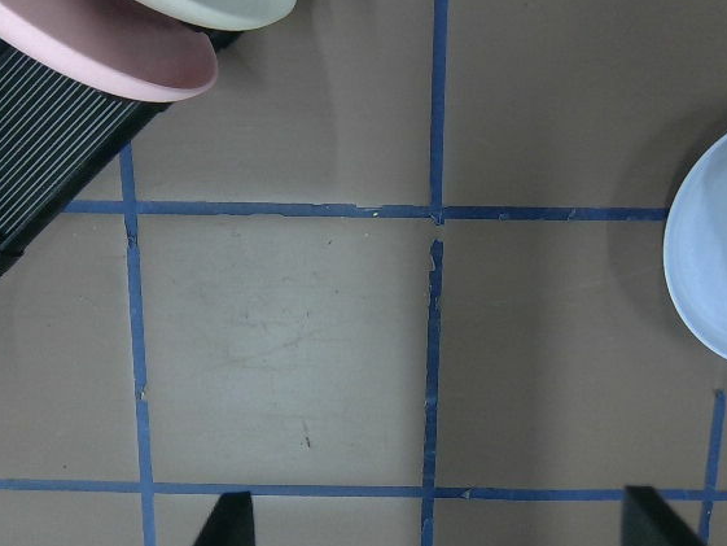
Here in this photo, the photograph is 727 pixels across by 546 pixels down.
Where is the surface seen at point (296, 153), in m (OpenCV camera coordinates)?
(-0.052, -0.092, 0.468)

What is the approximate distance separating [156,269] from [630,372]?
0.395 metres

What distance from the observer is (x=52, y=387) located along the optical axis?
507 millimetres

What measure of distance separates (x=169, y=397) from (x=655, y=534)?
0.446 meters

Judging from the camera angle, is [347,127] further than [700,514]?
No

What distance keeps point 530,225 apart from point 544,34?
0.141 m

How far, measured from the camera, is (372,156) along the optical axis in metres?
0.466

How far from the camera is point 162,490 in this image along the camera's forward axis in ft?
1.705

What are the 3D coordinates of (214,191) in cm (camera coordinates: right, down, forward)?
(-11.6, -6.3, 47.5)

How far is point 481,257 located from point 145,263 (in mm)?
267

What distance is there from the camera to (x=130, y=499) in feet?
1.713

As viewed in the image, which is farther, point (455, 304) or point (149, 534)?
point (149, 534)

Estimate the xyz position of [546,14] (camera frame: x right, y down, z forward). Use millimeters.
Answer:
(135, -190, 443)

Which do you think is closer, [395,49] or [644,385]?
[395,49]

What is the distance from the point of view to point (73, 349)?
1.644 feet

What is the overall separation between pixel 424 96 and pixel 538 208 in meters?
0.123

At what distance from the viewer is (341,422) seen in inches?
19.81

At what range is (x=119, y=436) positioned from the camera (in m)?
0.513

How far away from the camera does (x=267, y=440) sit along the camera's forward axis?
0.508m

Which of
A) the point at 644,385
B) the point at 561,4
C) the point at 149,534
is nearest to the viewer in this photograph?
the point at 561,4

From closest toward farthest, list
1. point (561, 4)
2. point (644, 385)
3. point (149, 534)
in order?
point (561, 4), point (644, 385), point (149, 534)

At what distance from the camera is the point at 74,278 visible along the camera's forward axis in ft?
1.607

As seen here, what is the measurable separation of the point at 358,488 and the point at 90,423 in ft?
0.764
